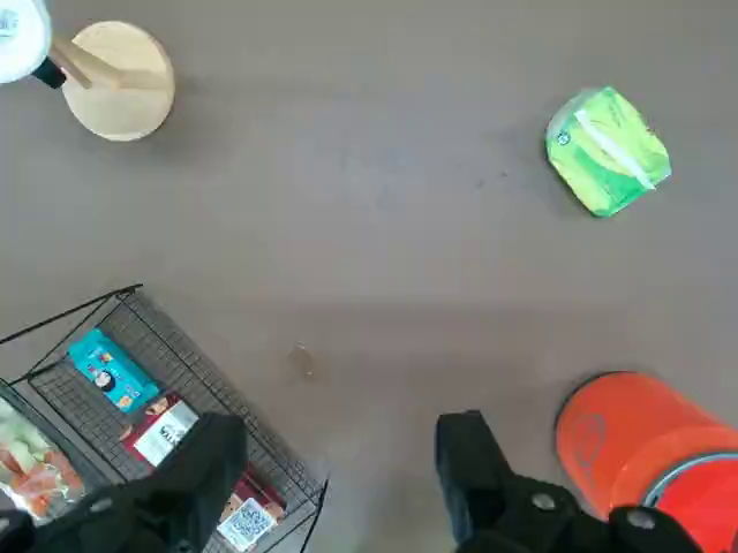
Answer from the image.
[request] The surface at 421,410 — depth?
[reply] 63.7 centimeters
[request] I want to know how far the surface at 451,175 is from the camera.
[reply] 59.1 centimeters
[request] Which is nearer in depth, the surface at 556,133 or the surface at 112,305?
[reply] the surface at 556,133
